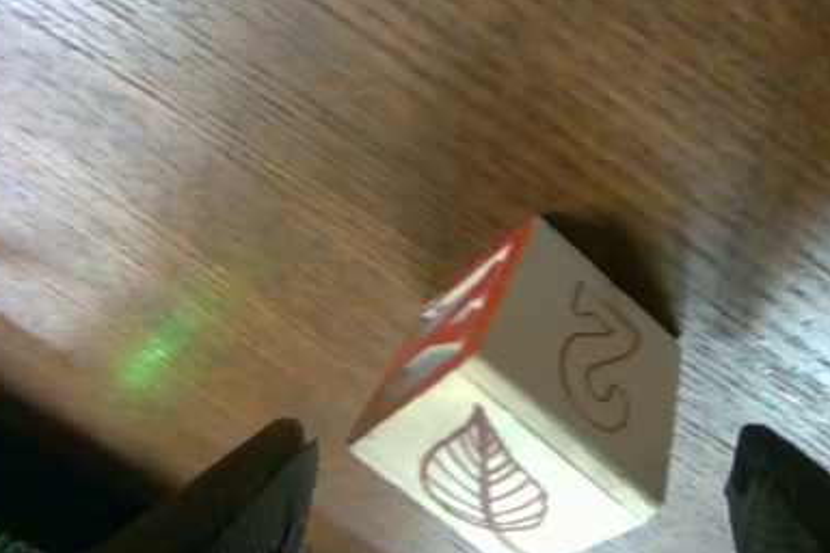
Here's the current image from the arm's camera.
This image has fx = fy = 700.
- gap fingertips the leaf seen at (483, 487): 0.4 in
